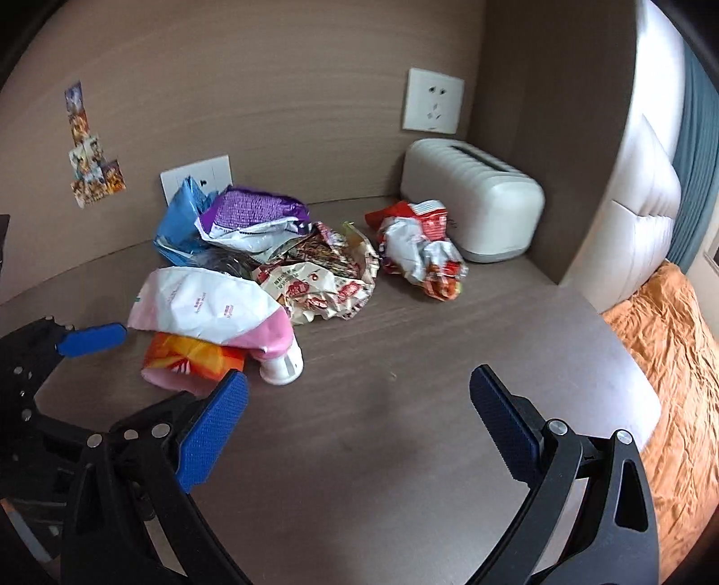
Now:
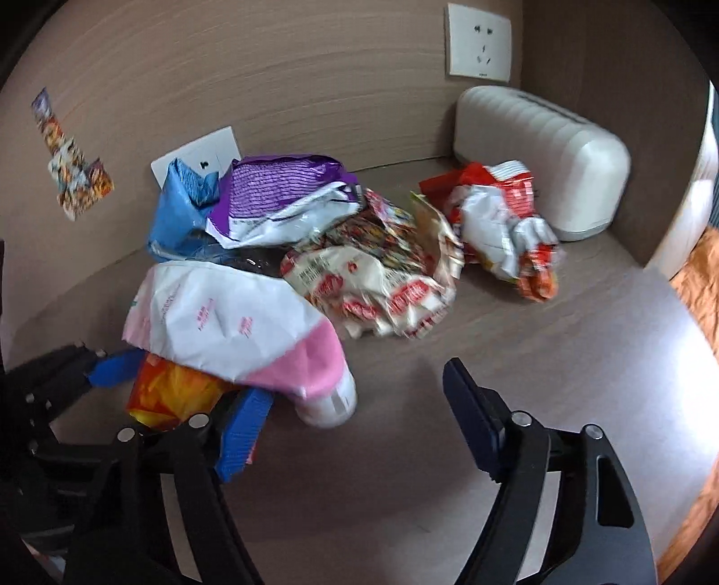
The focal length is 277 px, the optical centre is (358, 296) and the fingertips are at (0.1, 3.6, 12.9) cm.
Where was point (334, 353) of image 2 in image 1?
[286, 328]
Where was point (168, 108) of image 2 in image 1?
[178, 133]
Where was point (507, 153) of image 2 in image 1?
[435, 193]
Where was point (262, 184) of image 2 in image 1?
[243, 207]
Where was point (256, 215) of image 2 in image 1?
[232, 227]
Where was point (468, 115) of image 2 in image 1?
[412, 163]
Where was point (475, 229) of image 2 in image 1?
[394, 248]
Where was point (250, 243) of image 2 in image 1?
[223, 244]
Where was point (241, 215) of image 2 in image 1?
[221, 224]
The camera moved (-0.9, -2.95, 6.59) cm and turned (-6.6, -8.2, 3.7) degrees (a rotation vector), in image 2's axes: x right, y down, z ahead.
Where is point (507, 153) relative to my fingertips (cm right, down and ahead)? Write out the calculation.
Same point in image 1: (435, 193)
Lens distortion: too large to triangulate
Depth by eye: about 18.3 cm
Right of the camera: about 12.4 cm
Down from the camera: about -11.9 cm
Offset = (right, down, depth) - fingertips = (12.4, -11.9, 18.3) - (0.1, 3.6, 12.9) = (12.3, -15.5, 5.4) cm
Between the fingers? no
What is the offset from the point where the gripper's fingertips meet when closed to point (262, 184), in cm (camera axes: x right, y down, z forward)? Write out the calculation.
Same point in image 1: (243, 207)
Lens distortion: too large to triangulate
Depth by eye: about 13.8 cm
Right of the camera: about -5.3 cm
Down from the camera: about -6.2 cm
Offset = (right, down, depth) - fingertips = (-5.3, -6.2, 13.8) - (0.1, 3.6, 12.9) = (-5.4, -9.8, 0.9) cm
Between the fingers? no
